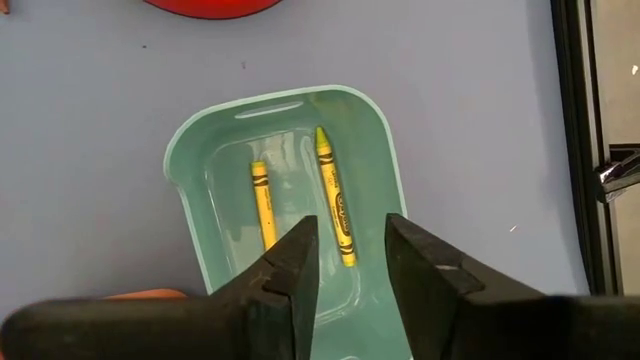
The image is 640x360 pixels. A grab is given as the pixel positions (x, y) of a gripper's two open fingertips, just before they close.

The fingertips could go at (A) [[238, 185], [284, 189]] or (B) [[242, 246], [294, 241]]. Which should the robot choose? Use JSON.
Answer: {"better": "A", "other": "slips"}

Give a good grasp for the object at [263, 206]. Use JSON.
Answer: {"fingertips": [[236, 206], [290, 197]]}

